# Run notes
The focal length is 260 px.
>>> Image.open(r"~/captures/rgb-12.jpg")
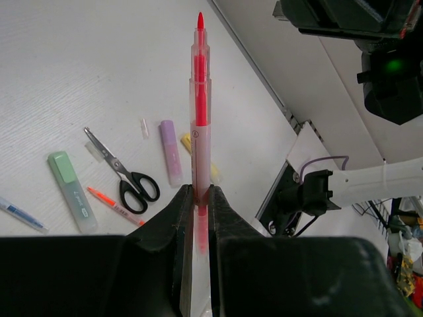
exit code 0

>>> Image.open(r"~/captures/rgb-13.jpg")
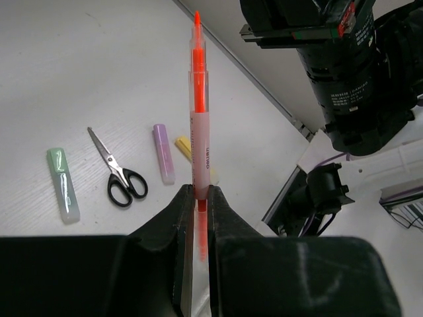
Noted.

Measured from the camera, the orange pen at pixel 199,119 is 13 cm away.
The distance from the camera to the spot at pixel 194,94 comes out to 13 cm.
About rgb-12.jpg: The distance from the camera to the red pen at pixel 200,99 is 11 cm.
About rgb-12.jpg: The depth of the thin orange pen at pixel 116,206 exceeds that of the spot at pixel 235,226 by 30 cm.
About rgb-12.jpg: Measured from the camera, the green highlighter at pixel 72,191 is 35 cm away.
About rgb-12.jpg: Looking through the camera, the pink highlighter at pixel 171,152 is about 46 cm away.
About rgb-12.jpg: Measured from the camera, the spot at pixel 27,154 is 34 cm away.
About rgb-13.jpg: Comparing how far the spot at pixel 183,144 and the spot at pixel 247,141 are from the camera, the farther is the spot at pixel 247,141.
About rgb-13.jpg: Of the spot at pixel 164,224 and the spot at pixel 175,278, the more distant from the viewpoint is the spot at pixel 164,224.
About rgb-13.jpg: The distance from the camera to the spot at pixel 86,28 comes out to 54 cm.
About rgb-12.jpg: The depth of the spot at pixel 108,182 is 39 cm.
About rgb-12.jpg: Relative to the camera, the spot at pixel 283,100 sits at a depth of 79 cm.
